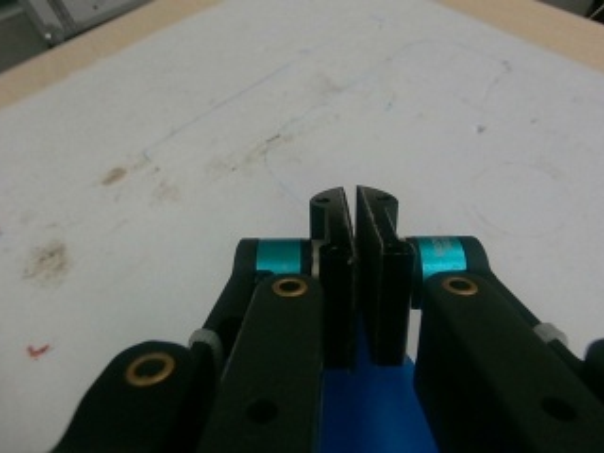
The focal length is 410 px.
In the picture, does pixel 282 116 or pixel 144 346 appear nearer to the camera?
pixel 144 346

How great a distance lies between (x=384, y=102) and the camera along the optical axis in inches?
10.71

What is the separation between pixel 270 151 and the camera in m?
0.261

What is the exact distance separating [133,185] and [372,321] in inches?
8.40

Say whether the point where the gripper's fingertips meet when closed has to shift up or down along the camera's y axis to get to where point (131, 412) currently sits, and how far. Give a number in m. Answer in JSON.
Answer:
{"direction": "down", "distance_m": 0.016}

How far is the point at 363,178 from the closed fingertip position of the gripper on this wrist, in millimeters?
132

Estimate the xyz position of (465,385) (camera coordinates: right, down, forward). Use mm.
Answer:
(24, 23, 60)

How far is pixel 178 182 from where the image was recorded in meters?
0.257

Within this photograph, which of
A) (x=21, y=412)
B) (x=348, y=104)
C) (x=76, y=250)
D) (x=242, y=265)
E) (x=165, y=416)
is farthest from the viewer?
(x=348, y=104)

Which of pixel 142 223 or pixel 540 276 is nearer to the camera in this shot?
pixel 540 276

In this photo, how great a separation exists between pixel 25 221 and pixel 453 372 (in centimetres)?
27.6

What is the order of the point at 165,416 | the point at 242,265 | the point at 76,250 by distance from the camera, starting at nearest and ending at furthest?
the point at 165,416
the point at 242,265
the point at 76,250

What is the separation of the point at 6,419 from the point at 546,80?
354 mm

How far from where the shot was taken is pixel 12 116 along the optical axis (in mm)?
326

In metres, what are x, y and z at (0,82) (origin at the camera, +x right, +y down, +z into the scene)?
(-0.267, -0.128, 0.365)

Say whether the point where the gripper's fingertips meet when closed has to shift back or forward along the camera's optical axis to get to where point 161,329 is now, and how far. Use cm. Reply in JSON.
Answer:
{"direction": "forward", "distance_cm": 8.9}

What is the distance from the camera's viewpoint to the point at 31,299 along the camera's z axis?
223 millimetres

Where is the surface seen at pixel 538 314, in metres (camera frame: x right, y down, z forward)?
(0.105, 0.039, 0.179)

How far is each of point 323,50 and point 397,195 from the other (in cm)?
15.3

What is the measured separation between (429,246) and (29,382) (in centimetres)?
20.3

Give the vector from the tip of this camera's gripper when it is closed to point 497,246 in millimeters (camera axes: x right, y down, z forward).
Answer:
(86, 3, 88)

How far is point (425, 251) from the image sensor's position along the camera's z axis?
88 millimetres

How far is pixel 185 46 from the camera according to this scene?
0.348 m

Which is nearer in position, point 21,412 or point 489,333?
point 489,333

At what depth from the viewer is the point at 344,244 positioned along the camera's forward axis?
0.091m

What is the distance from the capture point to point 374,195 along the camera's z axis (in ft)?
0.370

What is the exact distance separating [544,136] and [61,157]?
0.314 m
